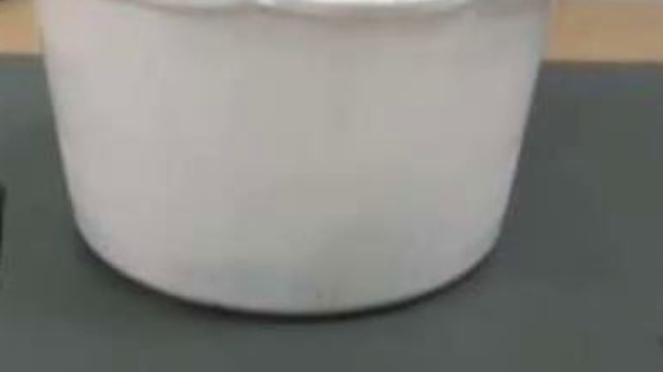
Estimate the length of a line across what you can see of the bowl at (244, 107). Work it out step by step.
Actual span ≈ 18.5 cm
Edge pixels: (51, 103), (529, 113)
Span in pixels = sqrt((529 - 51)^2 + (113 - 103)^2) = 478 px
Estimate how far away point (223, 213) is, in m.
0.29
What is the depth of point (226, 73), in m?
0.27
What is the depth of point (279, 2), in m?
0.26
